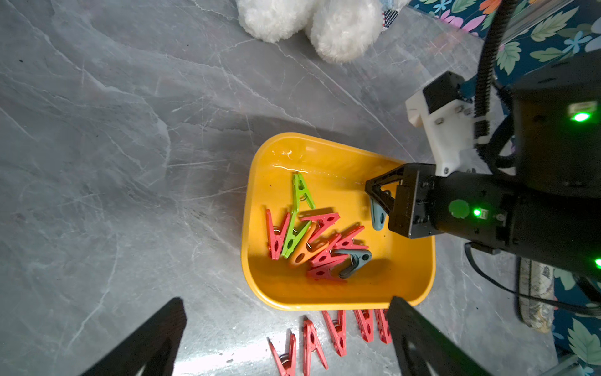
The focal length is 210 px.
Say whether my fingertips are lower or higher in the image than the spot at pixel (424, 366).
higher
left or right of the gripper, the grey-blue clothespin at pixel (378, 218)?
right
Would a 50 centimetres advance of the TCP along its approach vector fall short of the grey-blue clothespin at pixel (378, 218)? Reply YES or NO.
NO
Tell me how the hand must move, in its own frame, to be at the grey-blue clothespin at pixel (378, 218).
right 12.4 centimetres, down 8.1 centimetres and forward 18.5 centimetres
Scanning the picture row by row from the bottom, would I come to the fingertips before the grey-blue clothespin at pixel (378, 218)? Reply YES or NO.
YES
